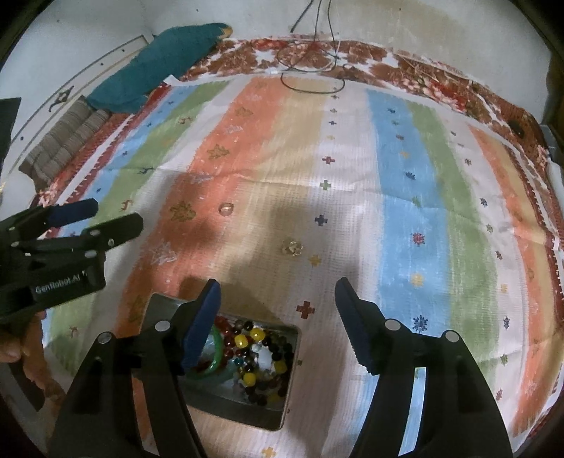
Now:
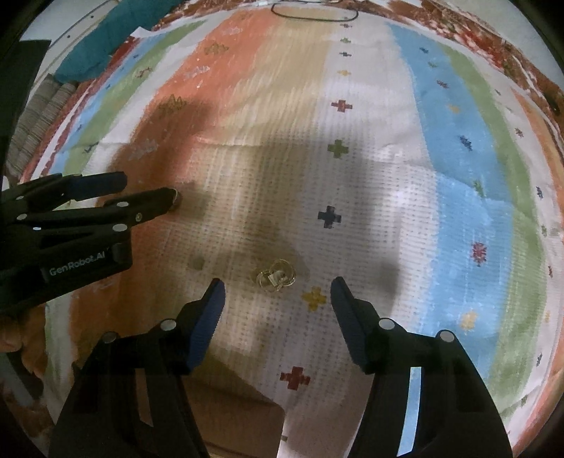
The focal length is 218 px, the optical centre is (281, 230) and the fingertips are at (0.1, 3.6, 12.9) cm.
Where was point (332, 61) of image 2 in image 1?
[323, 129]
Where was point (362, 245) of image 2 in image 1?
[340, 233]
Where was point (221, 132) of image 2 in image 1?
[255, 173]
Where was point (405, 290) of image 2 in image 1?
[366, 256]
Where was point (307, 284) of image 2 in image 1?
[309, 253]
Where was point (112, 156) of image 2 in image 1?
[174, 179]
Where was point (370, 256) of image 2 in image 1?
[345, 239]
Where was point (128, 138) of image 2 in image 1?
[185, 169]
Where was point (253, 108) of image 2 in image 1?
[275, 160]
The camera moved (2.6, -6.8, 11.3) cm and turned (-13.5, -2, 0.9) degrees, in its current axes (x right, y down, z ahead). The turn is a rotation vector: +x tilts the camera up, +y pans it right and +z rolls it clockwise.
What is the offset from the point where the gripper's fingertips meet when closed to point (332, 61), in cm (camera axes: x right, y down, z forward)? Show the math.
In image 1: (323, 129)
Lens distortion: too large to triangulate
Depth: about 19.5 cm
Right of the camera: about 6.1 cm
Down from the camera: about -20.2 cm
From the fingertips = (right, down, depth) - fingertips = (6.1, -20.2, 19.5) - (0.1, 3.6, 12.9) = (6.0, -23.8, 6.6) cm
Between the fingers? no
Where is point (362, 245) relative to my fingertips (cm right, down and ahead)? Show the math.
In image 1: (340, 233)
Lens distortion: small
Without the rotation = (340, 233) rotated by (13.5, 2, -0.9) degrees = (350, 180)
Disparity in y = 180 - 245 = -65 px
Pixels from centre = 180 - 230 = -50 px
Depth = (focal length * move down - pixels from centre * move ahead) / disparity = (218 * (-6.8) - (-50) * 11.3) / (-65) = (-1482.4 - (-565)) / (-65) = -917.4 / (-65) = 14.1 cm
Right of the camera: about 5.6 cm
Down from the camera: about 1.0 cm
From the fingertips = (right, down, depth) - fingertips = (5.6, 1.0, 14.1) - (0.1, 3.6, 12.9) = (5.5, -2.6, 1.2) cm
Between the fingers? no
